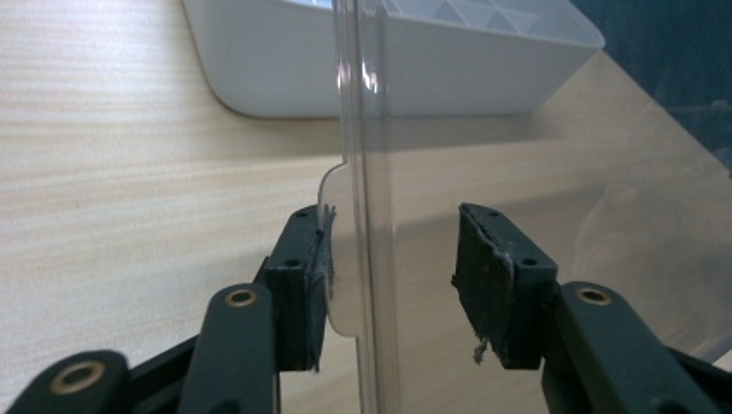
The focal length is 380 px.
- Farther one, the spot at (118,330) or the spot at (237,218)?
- The spot at (237,218), it's more distant.
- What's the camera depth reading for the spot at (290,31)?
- Looks like 0.174 m.
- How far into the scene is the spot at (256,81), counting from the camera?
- Roughly 0.196 m from the viewpoint.
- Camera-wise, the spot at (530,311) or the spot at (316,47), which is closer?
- The spot at (530,311), it seems.
